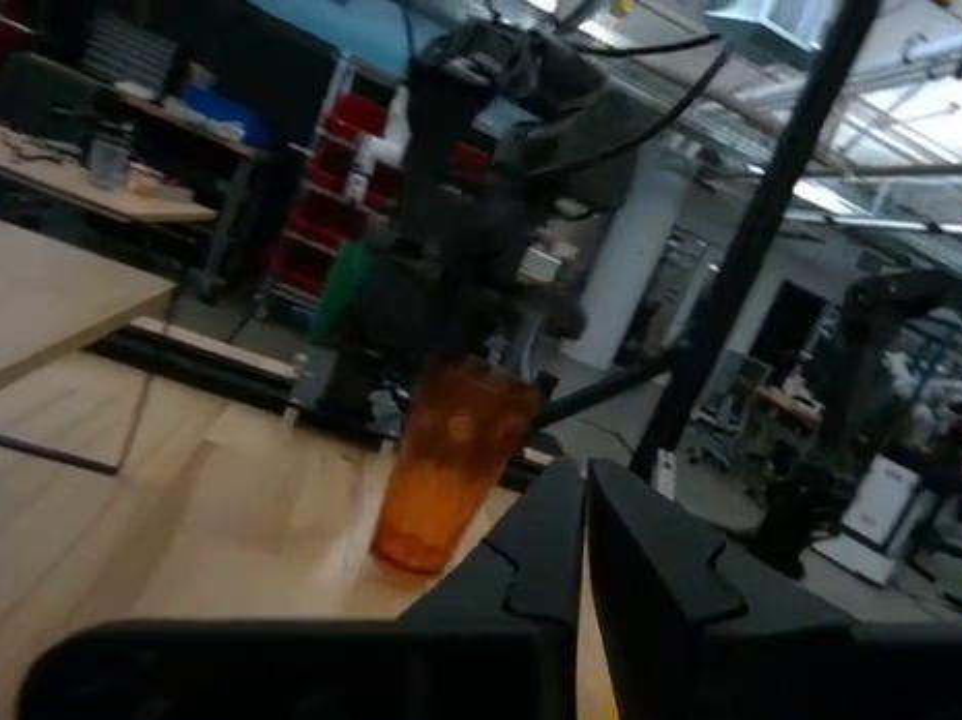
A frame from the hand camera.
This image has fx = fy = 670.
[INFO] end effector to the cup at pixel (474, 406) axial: 33 cm.
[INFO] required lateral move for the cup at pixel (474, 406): Left.
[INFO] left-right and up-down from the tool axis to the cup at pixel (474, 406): 5 cm to the left and 12 cm down.
